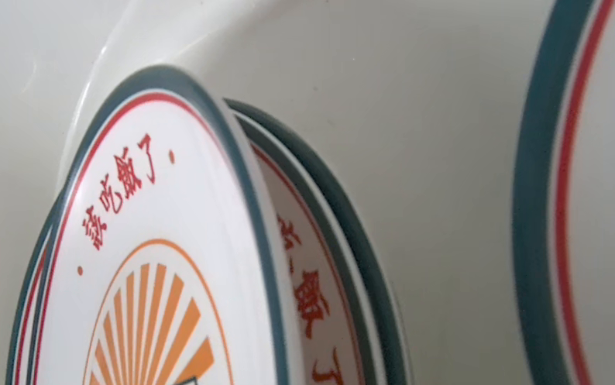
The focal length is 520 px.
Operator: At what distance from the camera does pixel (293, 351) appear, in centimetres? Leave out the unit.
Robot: 7.7
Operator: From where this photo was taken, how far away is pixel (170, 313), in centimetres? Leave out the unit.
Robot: 14.1
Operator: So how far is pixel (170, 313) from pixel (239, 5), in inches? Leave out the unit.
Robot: 3.9
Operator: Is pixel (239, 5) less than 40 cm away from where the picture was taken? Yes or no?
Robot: Yes.
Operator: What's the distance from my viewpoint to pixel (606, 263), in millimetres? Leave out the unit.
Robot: 90
